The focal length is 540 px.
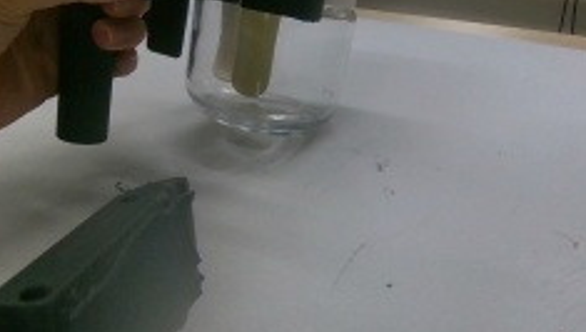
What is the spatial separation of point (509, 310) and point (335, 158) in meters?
0.13

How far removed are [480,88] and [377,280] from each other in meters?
0.19

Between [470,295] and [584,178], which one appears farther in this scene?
[584,178]

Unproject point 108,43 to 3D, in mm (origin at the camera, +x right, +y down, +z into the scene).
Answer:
(-81, -55, 261)

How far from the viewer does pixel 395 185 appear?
0.843 feet

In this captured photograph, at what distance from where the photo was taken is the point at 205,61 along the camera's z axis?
0.903 ft

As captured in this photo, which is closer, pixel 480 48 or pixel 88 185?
pixel 88 185

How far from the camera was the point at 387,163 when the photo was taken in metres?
0.28

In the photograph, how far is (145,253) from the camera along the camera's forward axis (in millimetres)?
80

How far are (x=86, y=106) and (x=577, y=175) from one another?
237mm

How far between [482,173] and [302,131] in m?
0.10

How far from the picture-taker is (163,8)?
0.813 ft

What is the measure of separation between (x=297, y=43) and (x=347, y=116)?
7.8cm

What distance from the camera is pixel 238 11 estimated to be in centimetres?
25.7

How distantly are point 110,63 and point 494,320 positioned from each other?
0.685 ft

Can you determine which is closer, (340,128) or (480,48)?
(340,128)

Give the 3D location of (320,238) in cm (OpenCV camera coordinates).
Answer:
(1.2, 3.0, 23.0)

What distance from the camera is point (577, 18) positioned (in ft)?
4.42

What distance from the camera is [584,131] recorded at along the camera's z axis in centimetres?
27.9

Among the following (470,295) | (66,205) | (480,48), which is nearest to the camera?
(470,295)

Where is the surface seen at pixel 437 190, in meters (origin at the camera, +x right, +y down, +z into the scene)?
(0.068, 0.012, 0.248)

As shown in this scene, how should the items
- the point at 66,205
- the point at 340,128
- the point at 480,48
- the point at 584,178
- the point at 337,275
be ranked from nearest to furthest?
the point at 337,275 < the point at 584,178 < the point at 66,205 < the point at 340,128 < the point at 480,48

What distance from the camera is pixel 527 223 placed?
217 mm
